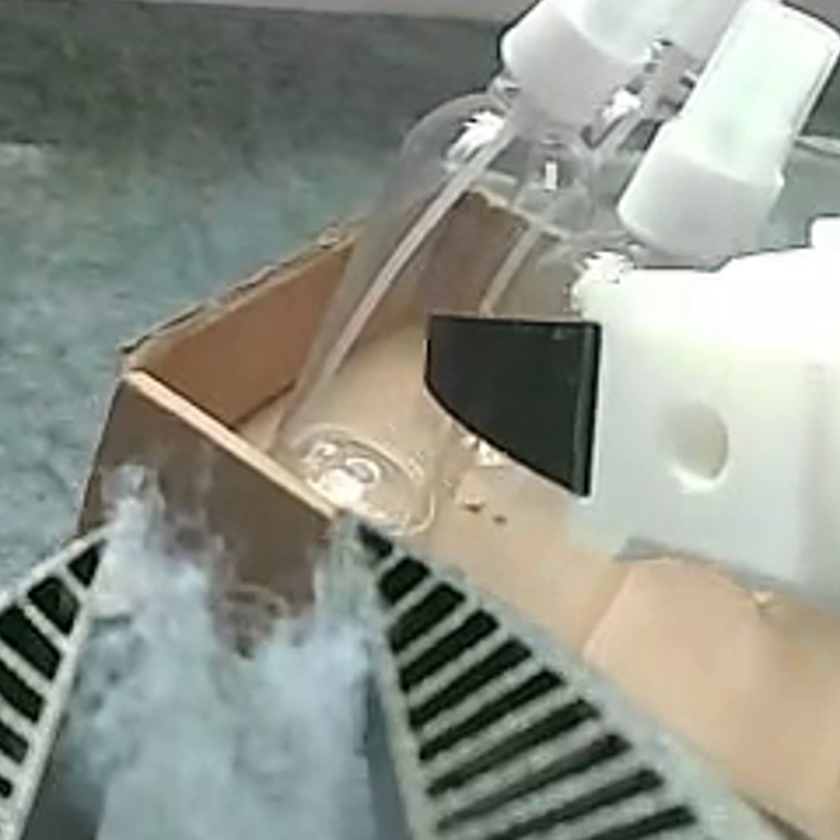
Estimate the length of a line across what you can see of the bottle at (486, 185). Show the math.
True span: about 3.9 cm
Edge pixels: (408, 142), (580, 236)
Apparent span = sqrt((580 - 408)^2 + (236 - 142)^2) = 196 px
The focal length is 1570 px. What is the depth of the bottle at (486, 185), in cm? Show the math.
Depth = focal length * true span / apparent span = 1570 * 3.9 / 196 = 31.2 cm
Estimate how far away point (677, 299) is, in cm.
20.3
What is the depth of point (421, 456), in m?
0.376
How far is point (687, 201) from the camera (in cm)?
25.9
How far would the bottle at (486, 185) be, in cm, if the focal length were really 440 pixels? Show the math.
Depth = focal length * true span / apparent span = 440 * 3.9 / 196 = 8.8 cm
